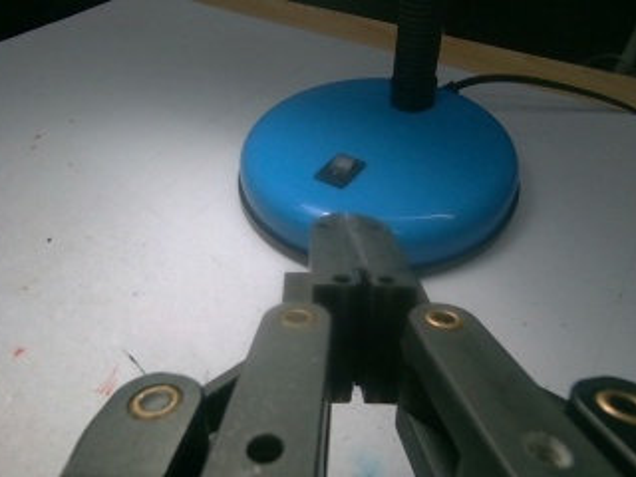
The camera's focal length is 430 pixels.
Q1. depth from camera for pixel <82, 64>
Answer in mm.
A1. 353 millimetres.

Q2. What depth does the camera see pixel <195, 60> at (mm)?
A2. 351 millimetres.

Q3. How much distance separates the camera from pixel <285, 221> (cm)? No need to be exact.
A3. 19 centimetres.

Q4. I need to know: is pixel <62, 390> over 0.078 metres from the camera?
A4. Yep.

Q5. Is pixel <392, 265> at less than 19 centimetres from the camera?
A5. Yep.

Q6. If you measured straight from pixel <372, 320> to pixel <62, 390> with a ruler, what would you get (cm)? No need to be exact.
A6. 14 centimetres.

